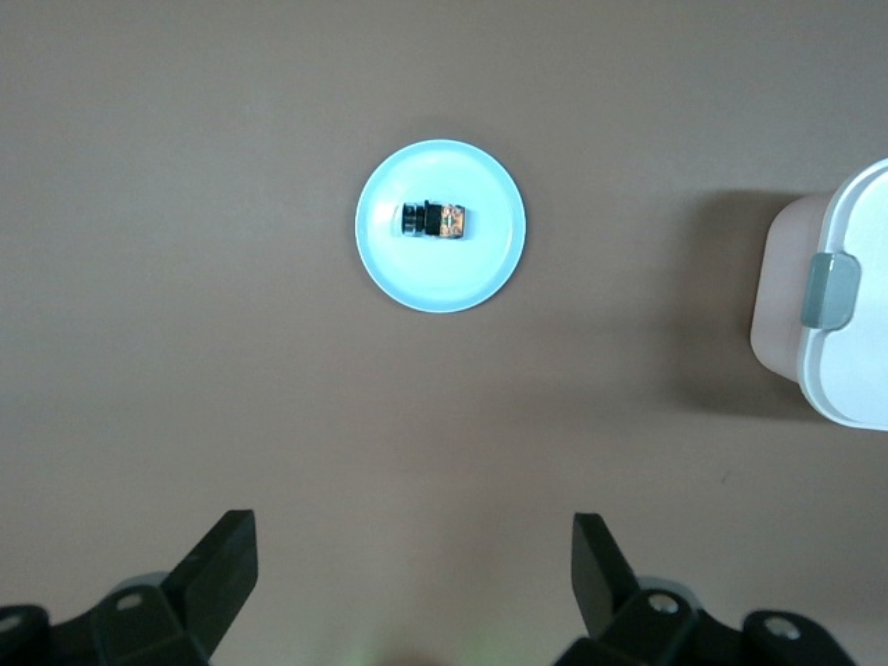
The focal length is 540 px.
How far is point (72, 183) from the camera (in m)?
0.604
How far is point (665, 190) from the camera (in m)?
0.596
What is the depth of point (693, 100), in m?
0.580
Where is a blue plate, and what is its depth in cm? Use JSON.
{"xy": [430, 274], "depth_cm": 60.7}
